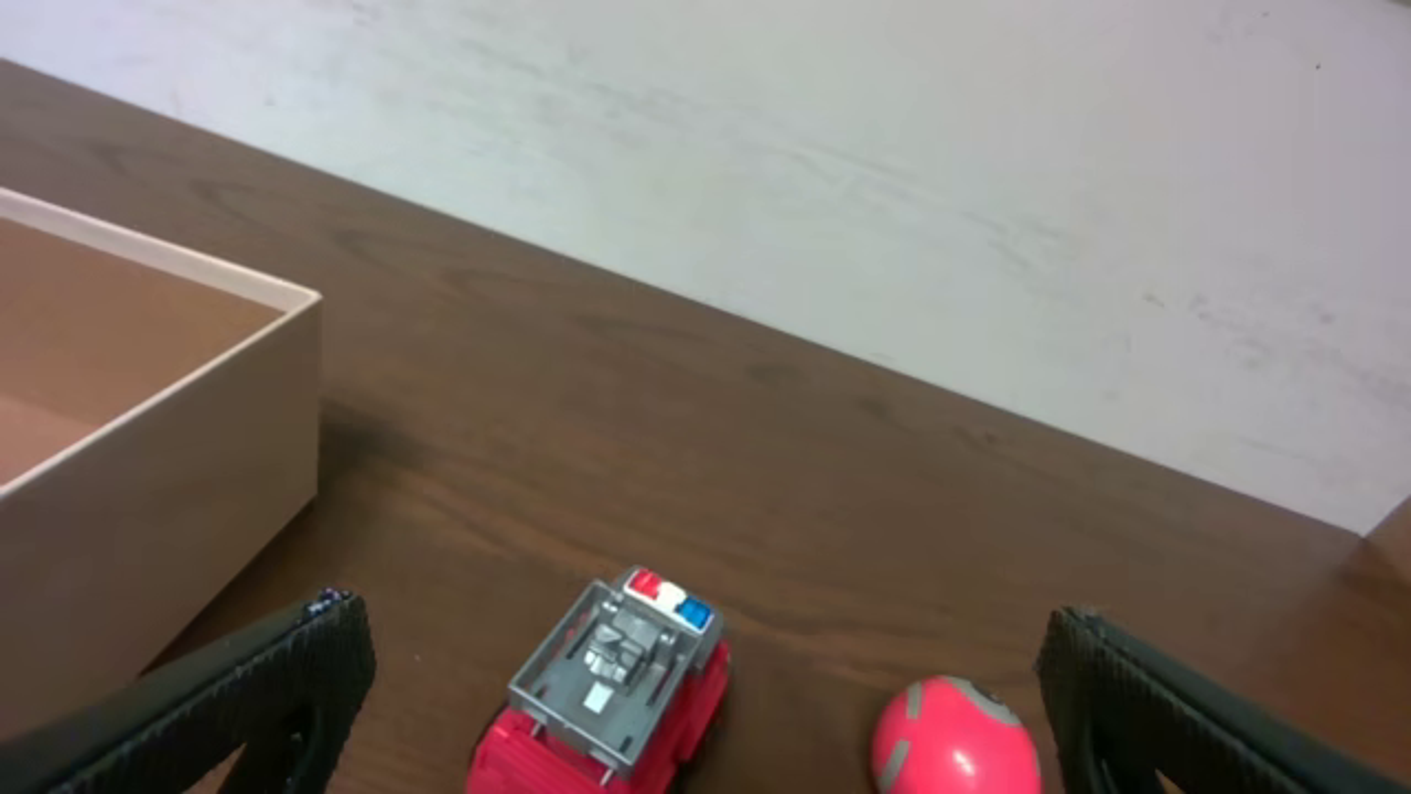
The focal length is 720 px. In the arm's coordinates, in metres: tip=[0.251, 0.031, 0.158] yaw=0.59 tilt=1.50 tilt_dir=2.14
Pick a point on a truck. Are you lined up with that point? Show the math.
Truck: at (607, 695)
Where the gripper would land, going straight down: below the image
Gap right in the image: about -0.003 m
Gap up in the image: about 0.064 m
Image right, in the arm's axes = (cos(yaw), sin(yaw)) = (cos(0.59), sin(0.59)) = (0.831, 0.556)
Image up, in the arm's axes = (-sin(yaw), cos(yaw)) = (-0.556, 0.831)
Move = gap right * image right + gap up * image up = -0.003 * (0.831, 0.556) + 0.064 * (-0.556, 0.831) = (-0.038, 0.052) m
New position = tip + move = (0.251, 0.031) + (-0.038, 0.052) = (0.213, 0.083) m
Length of the move = sqrt((-0.038)^2 + 0.052^2) = 0.064 m
Lined up (within 0.02 m)? 0.064 >= 0.02, so no
